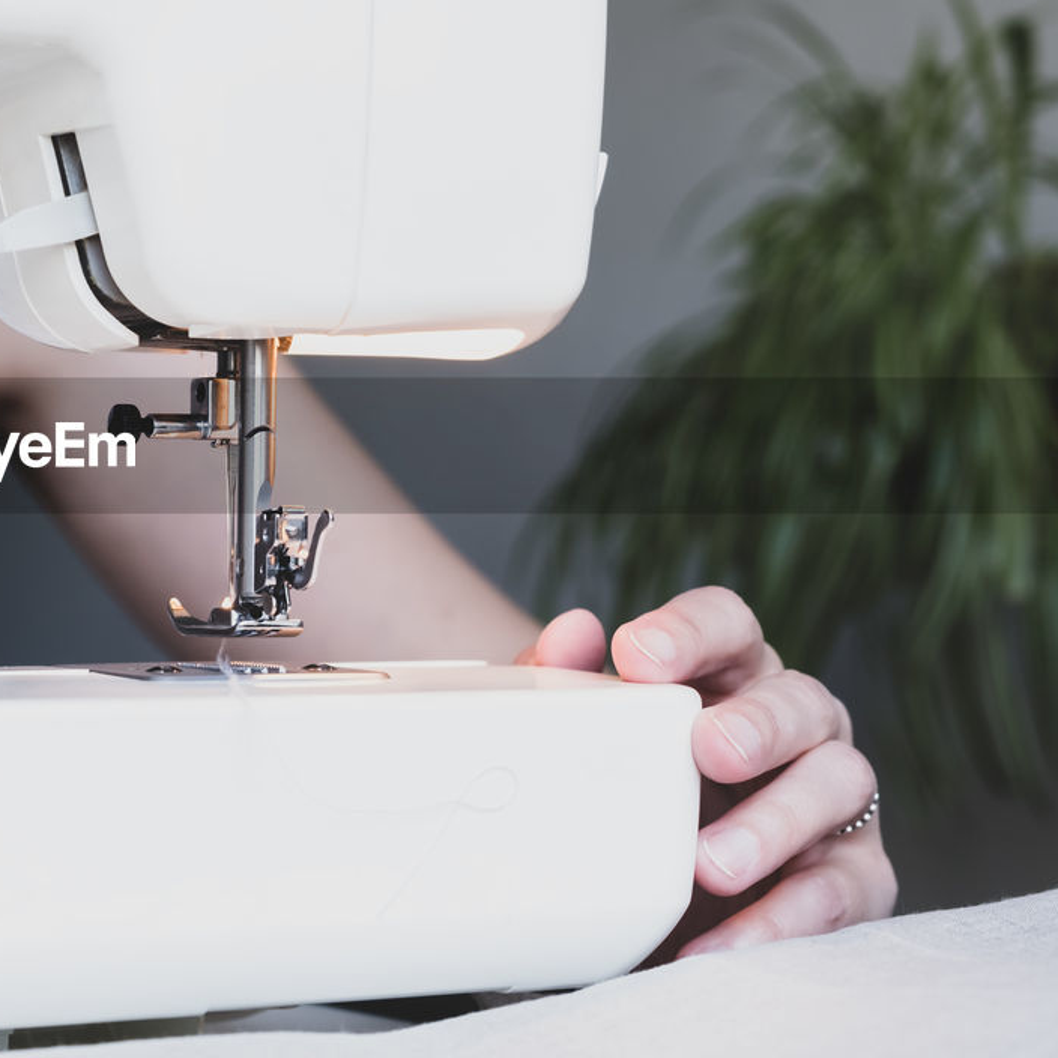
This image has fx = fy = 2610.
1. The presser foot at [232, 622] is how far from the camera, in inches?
20.1
